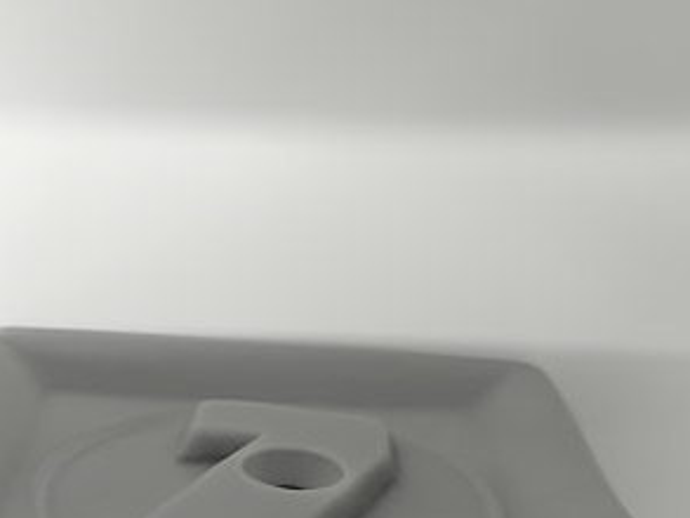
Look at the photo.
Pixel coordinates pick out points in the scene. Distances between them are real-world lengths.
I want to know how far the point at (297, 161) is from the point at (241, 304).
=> 1.5cm
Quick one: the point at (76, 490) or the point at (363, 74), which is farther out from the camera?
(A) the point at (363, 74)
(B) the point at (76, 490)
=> A
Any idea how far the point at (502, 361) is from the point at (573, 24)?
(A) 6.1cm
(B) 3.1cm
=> B
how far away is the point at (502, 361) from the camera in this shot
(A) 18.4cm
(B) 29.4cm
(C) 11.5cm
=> C
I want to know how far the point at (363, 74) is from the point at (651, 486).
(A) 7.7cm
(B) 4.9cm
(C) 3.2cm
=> B
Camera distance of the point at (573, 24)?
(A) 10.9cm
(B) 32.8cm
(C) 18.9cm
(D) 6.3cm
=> A
